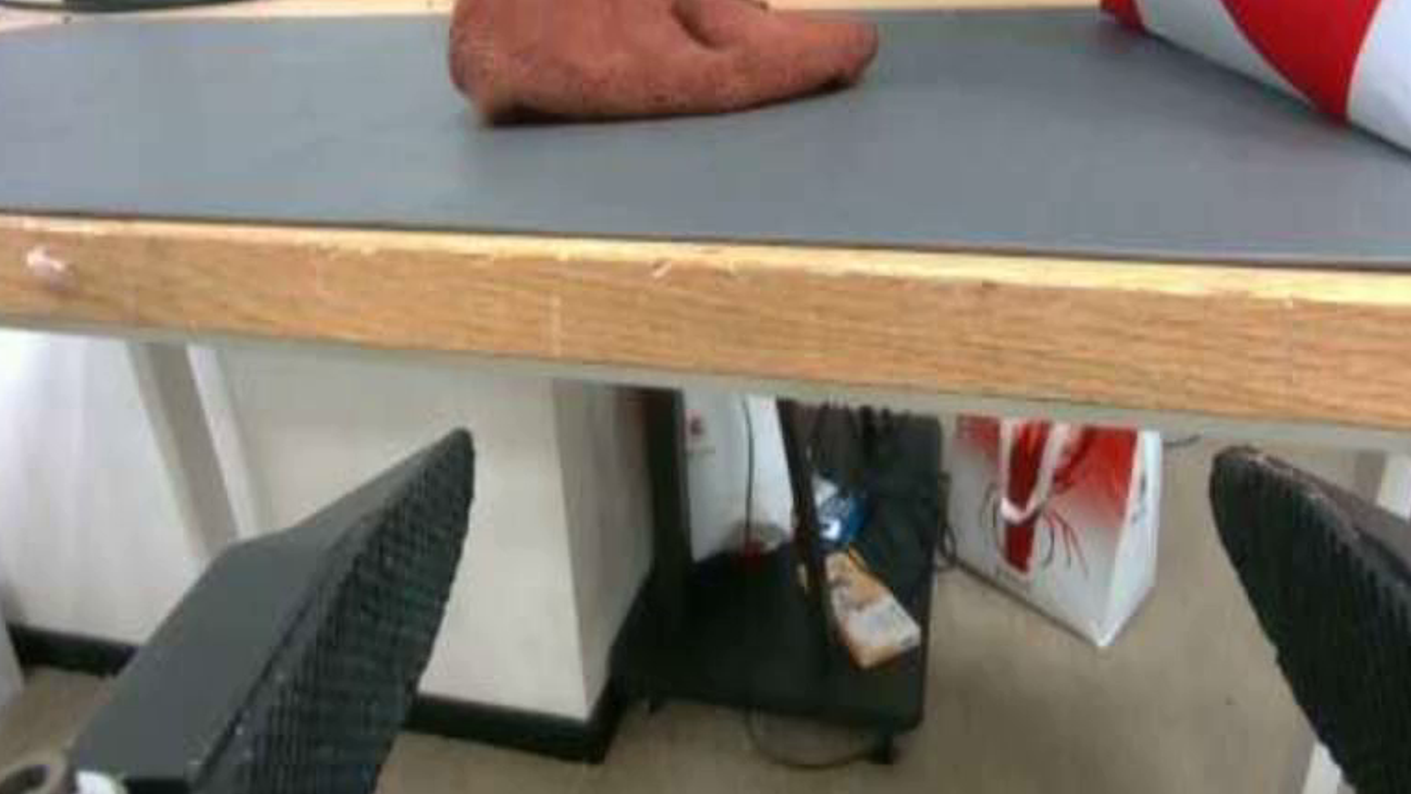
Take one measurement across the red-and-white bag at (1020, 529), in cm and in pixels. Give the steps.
Real size: about 31.1 cm
Endpoints: (947, 523), (1157, 541)
Size in the image = sqrt((1157 - 947)^2 + (541 - 523)^2) = 211 px
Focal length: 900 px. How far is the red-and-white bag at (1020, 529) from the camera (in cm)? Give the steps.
Depth = focal length * real size / size in the image = 900 * 31.1 / 211 = 132.7 cm
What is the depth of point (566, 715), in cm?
115.6
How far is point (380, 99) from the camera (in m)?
0.364
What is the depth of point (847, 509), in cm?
139.8
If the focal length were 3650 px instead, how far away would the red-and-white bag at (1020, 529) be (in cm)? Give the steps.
Depth = focal length * real size / size in the image = 3650 * 31.1 / 211 = 538.0 cm
